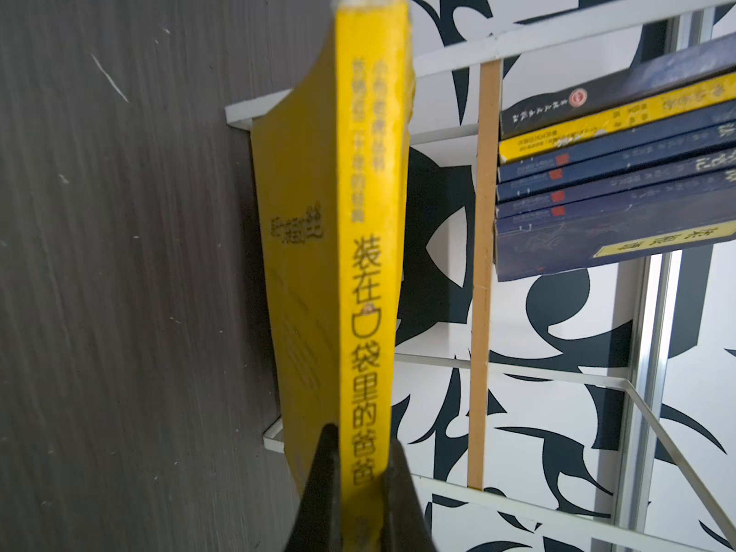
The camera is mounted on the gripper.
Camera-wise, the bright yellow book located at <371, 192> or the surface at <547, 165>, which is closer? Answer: the bright yellow book located at <371, 192>
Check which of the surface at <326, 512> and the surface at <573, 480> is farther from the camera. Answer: the surface at <573, 480>
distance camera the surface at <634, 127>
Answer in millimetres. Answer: 163 mm
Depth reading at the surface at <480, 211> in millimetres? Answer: 192 mm
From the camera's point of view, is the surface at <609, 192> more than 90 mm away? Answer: yes
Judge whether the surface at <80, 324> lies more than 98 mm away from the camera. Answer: yes
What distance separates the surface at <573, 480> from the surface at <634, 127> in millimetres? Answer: 525 mm
